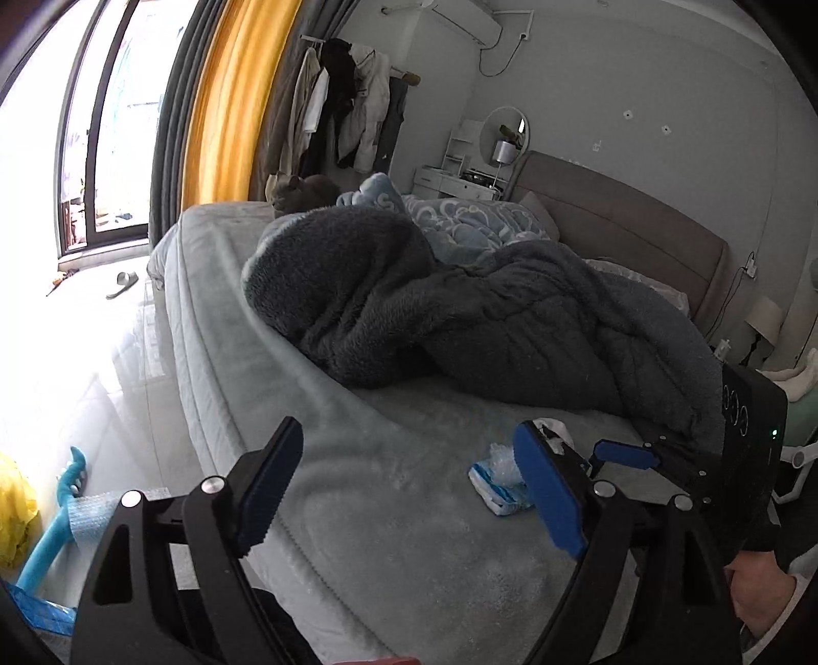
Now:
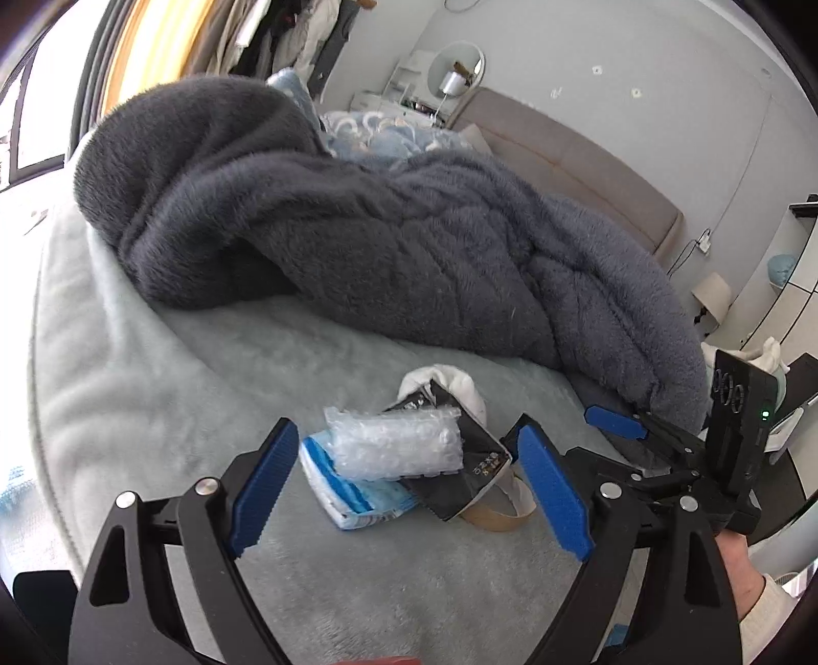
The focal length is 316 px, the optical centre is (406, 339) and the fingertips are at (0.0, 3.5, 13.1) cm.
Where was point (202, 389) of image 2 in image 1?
[403, 440]
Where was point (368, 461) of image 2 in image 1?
[517, 471]
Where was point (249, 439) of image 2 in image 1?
[438, 468]
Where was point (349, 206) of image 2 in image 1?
[480, 316]
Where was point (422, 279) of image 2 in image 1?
[526, 360]
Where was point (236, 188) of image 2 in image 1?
[417, 311]
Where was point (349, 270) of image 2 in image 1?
[483, 360]
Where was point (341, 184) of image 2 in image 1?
[471, 299]
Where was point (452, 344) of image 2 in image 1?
[548, 404]
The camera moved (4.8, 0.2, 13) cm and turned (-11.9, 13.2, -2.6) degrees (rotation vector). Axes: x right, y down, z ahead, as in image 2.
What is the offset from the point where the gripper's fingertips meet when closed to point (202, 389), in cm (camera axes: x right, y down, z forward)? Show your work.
Match in image 1: (403, 440)
Lens distortion: too large to triangulate
Depth by eye ~ 15.7 cm
Right of the camera ~ -12.1 cm
Down from the camera ~ 3.0 cm
Offset = (right, down, depth) - fingertips = (-12.1, 3.0, 15.7) - (0.0, 3.5, 13.1) = (-12.1, -0.5, 2.6) cm
If I closed now, would that point be between the fingertips? no
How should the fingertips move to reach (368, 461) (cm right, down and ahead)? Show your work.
Match in image 1: (517, 471)
Lens distortion: too large to triangulate
Depth by eye ~ 13.8 cm
Right of the camera ~ -1.8 cm
Down from the camera ~ 5.7 cm
Offset = (right, down, depth) - fingertips = (-1.8, 5.7, 13.8) - (0.0, 3.5, 13.1) = (-1.8, 2.2, 0.7) cm
If I closed now, would that point be between the fingertips? no
